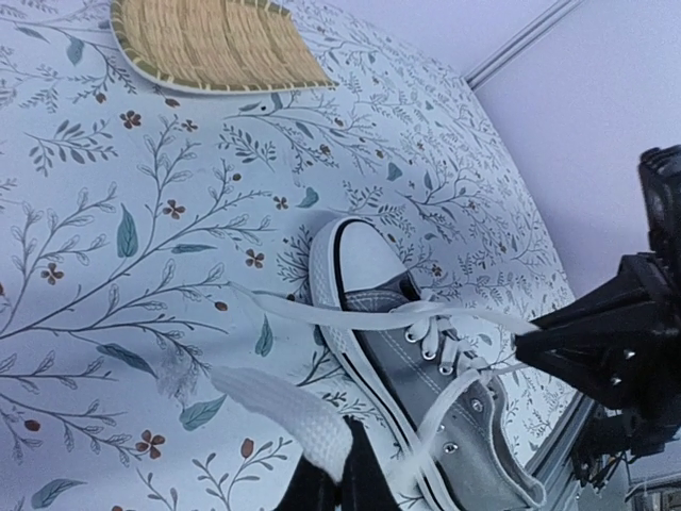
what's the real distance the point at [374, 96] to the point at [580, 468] ~23.1 in.
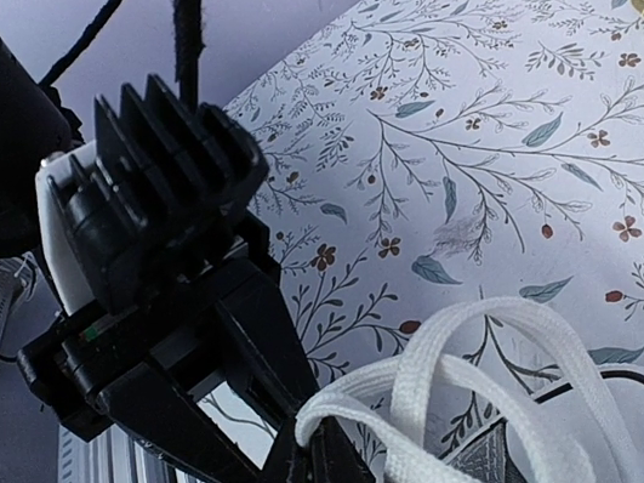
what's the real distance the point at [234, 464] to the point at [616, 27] ~13.8 in.
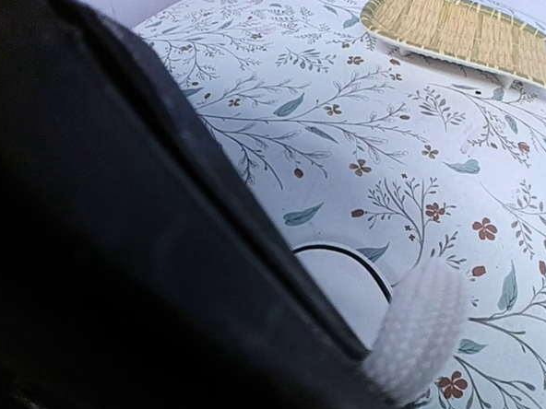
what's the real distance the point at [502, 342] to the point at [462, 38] ~11.9 in.
